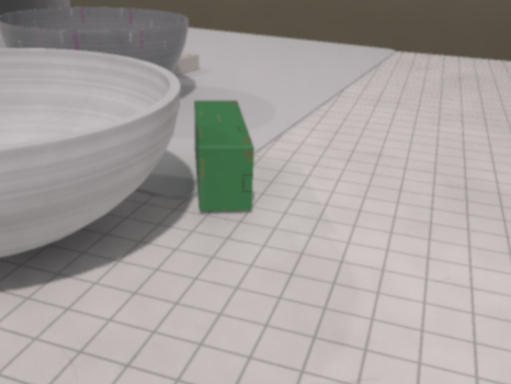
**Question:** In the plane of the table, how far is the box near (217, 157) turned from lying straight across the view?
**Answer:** 83 deg

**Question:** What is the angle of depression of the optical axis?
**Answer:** 25 deg

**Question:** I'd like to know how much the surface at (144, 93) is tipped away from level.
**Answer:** 76 deg

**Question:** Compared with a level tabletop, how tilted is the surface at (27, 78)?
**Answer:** 76 deg

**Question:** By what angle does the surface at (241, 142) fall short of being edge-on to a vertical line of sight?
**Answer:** 88 deg

